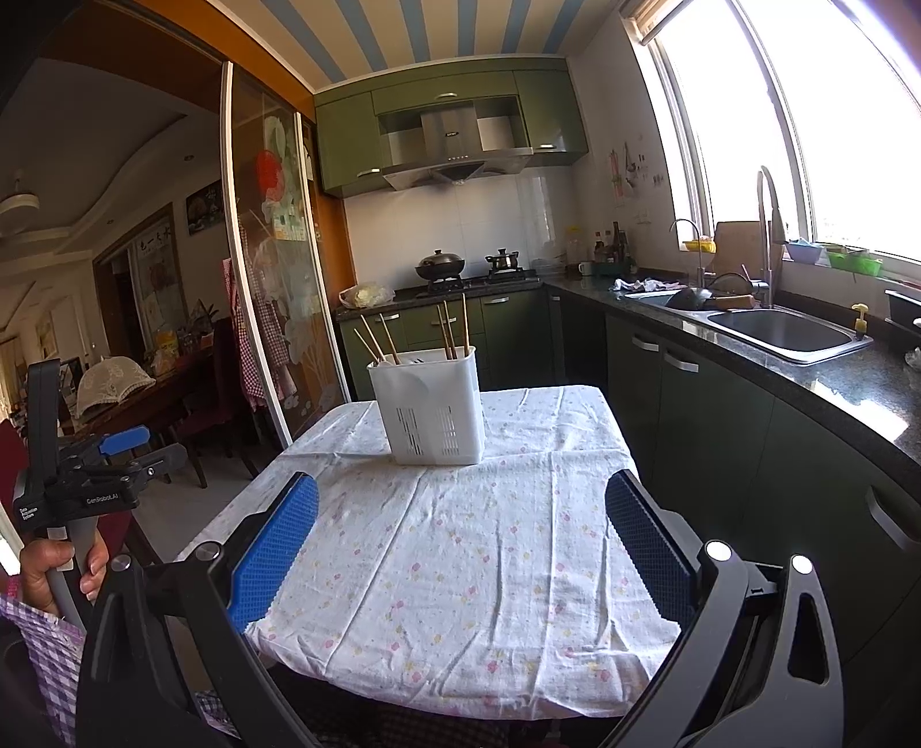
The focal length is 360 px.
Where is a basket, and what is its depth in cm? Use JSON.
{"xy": [430, 403], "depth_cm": 46.6}
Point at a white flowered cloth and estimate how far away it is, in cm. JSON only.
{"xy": [484, 590], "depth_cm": 28.4}
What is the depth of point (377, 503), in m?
0.437
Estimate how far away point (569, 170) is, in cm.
223.1
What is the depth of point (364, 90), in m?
1.692
